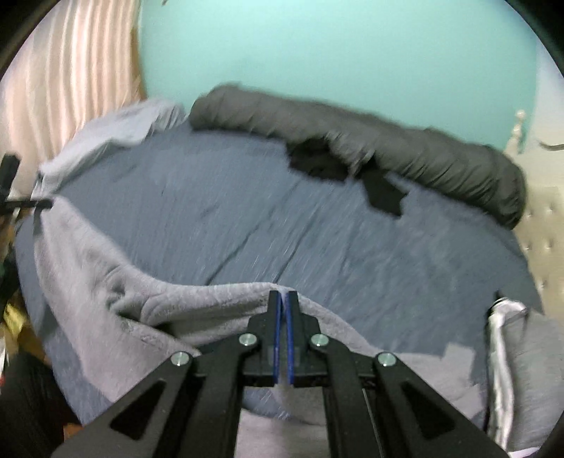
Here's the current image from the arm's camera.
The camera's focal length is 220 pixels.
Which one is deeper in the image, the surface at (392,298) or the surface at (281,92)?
the surface at (281,92)
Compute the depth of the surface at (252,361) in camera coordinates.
approx. 0.071 m
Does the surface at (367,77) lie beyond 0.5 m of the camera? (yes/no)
yes
